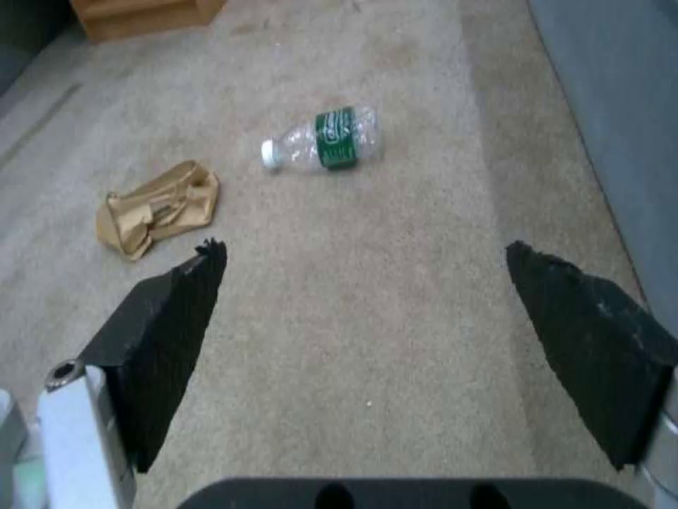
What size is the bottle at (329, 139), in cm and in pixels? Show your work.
Physical span ≈ 18.3 cm
Edge pixels: (261, 149), (378, 132)
Span in the image = √((378 − 261)² + (149 − 132)²) = 118 px
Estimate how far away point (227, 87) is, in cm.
75.2
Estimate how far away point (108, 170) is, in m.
0.658
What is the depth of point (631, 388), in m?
0.078
